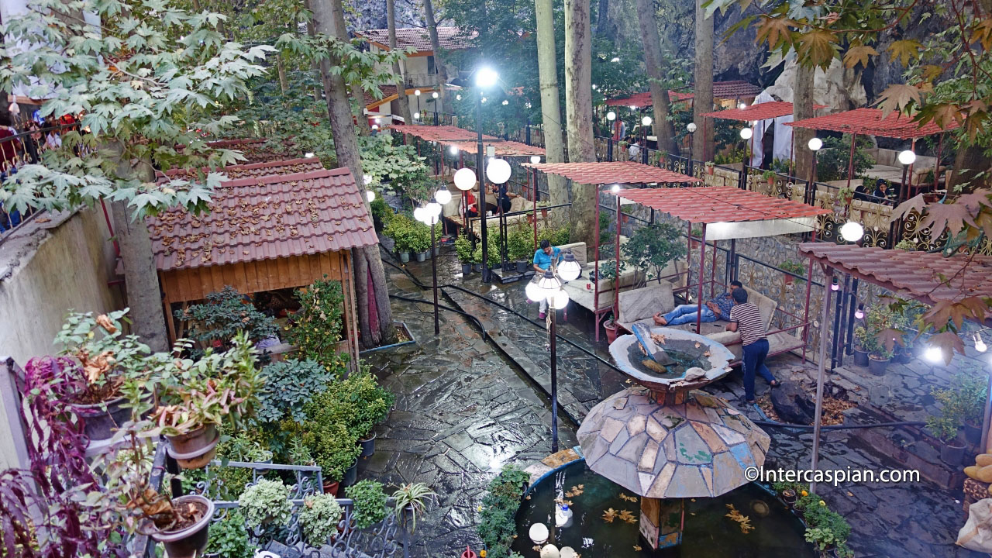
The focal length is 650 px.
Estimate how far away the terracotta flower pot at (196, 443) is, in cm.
379.7
